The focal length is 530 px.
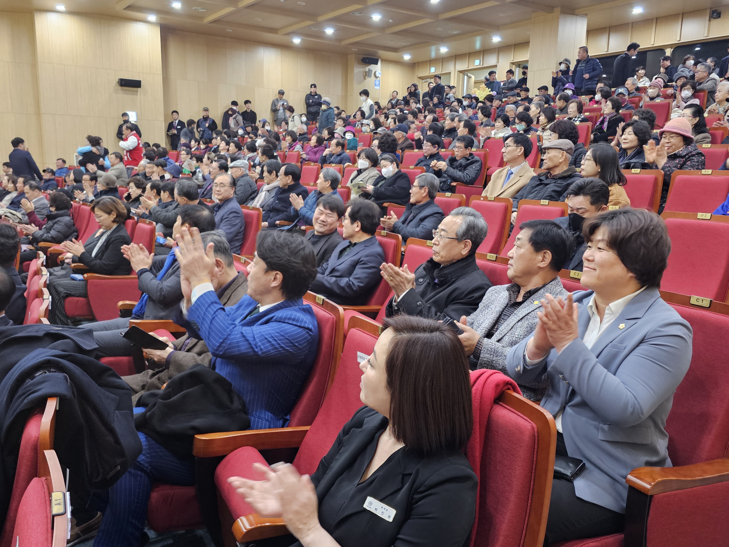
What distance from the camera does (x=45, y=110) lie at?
1045 centimetres

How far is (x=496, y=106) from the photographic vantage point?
9.07 meters

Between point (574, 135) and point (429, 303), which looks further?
point (574, 135)

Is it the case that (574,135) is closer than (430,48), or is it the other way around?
(574,135)

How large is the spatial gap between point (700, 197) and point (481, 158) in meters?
2.41

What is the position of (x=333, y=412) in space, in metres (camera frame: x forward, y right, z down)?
(1.40, -0.08, 0.37)

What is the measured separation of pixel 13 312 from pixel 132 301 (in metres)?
0.62

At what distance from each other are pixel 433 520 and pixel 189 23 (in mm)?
12822

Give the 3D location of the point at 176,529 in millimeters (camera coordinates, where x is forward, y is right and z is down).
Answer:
(1480, -523, 712)

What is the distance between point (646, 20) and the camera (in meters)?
11.9

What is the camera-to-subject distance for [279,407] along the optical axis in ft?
5.09

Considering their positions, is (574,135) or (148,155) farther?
(148,155)

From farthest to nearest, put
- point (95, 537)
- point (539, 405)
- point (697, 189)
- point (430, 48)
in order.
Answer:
1. point (430, 48)
2. point (697, 189)
3. point (95, 537)
4. point (539, 405)

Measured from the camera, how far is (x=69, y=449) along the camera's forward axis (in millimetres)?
1112

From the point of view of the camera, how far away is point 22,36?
10406 millimetres

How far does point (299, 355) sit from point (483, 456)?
666 mm

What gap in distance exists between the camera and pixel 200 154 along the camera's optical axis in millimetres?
9117

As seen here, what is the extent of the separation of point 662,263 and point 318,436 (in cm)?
94

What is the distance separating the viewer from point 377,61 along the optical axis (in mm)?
15109

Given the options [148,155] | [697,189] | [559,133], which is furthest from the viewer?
[148,155]

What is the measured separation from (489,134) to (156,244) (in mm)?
4387

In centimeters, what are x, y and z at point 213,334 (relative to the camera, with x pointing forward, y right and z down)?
(144, -41, 16)

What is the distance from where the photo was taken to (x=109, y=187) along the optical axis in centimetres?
559
